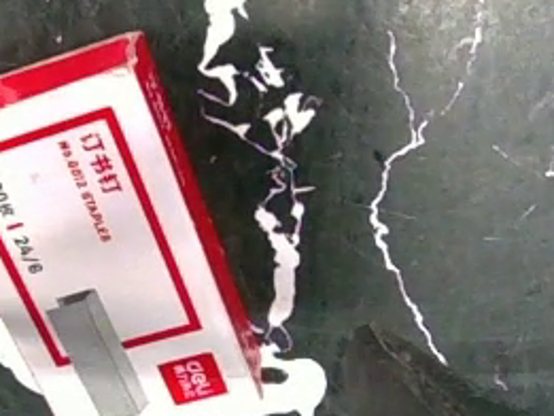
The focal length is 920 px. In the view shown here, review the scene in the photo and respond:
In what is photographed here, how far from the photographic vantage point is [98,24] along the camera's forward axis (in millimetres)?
145

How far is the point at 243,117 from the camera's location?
0.509ft

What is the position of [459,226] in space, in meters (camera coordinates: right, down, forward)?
(0.032, 0.003, 0.169)

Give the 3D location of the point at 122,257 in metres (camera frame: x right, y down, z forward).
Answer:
(-0.026, 0.008, 0.148)

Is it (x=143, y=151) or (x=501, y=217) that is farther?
(x=501, y=217)

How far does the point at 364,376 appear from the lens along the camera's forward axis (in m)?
0.138

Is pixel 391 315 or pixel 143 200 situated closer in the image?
pixel 143 200

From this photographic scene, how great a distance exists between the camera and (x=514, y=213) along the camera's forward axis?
169mm

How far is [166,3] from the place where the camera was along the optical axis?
0.144m

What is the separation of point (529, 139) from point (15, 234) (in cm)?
8.7

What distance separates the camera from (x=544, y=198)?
0.168 meters

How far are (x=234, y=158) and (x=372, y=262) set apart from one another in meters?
0.033

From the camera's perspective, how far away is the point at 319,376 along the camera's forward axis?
0.603 feet

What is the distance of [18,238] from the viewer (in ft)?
0.476

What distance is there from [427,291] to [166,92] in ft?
0.204

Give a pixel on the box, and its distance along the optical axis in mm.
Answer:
(68,200), 142 mm

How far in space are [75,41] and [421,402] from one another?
7.8cm

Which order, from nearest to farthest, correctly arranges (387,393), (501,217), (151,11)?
(387,393) < (151,11) < (501,217)
